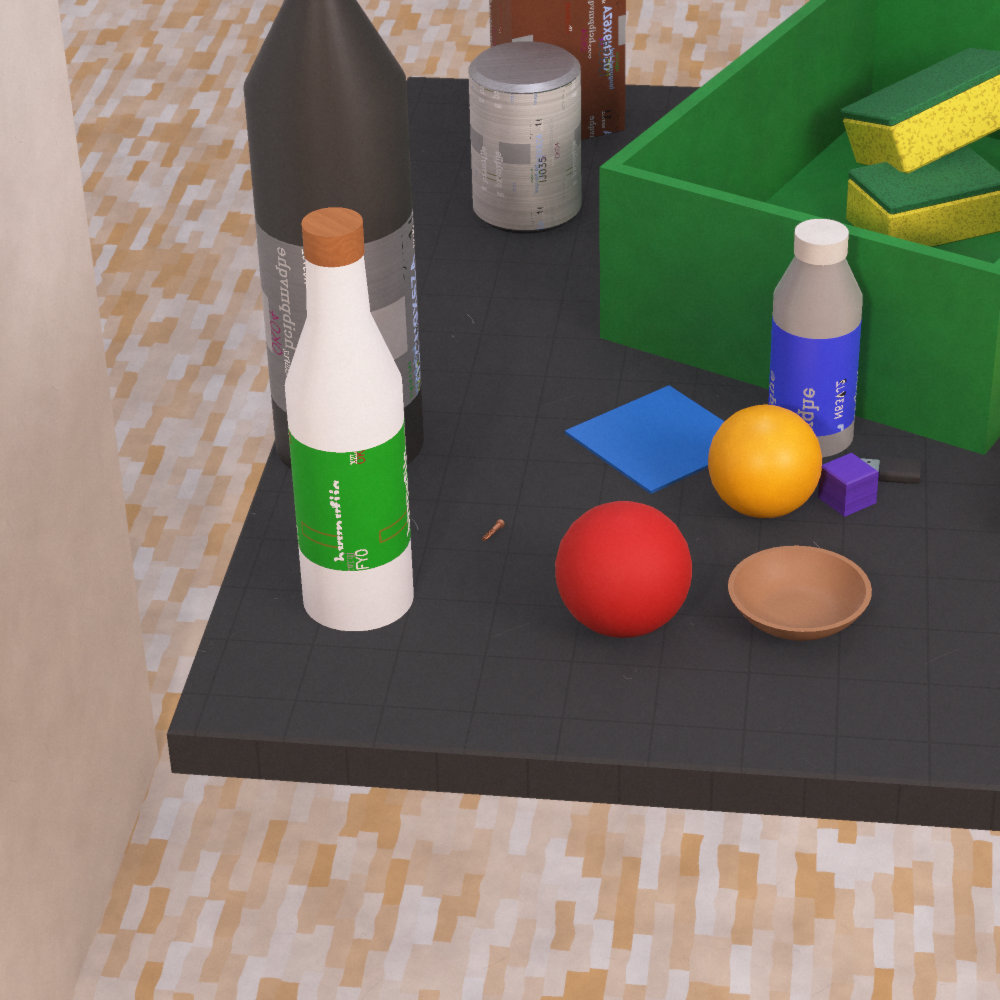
- the ball near x=765, y=461 ↔ the sponge near x=927, y=112 distance: 0.4 meters
- the block near x=848, y=484 ↔ the can near x=525, y=136 distance: 0.4 meters
- the spot at pixel x=326, y=603 ↔ the spot at pixel x=636, y=31 distance: 2.4 meters
- the spot at pixel x=900, y=131 ↔ the spot at pixel x=785, y=195 distance: 0.1 meters
